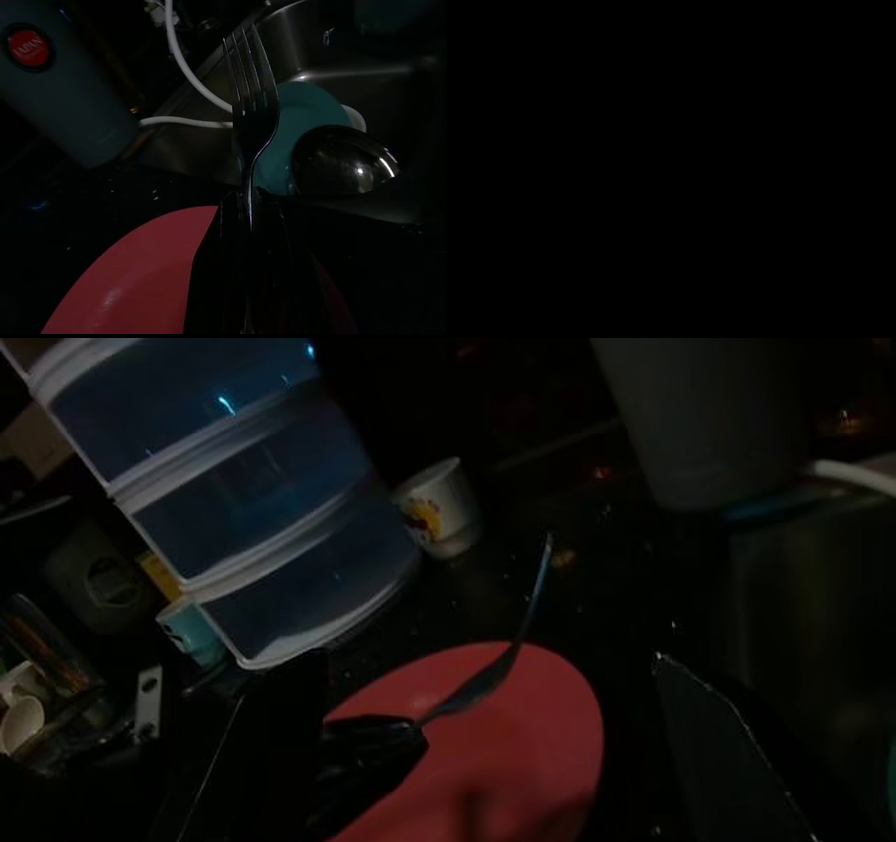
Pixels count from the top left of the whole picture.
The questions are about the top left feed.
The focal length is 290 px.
Of point column 131, row 195 and the fork near column 249, row 132, the camera is closer to the fork near column 249, row 132.
Of point column 126, row 235 and point column 243, row 55, the camera is closer to point column 243, row 55.
Of point column 338, row 115 and point column 141, row 313, the camera is closer to point column 141, row 313.
Of point column 147, row 115 and point column 87, row 101, the camera is closer to point column 87, row 101.
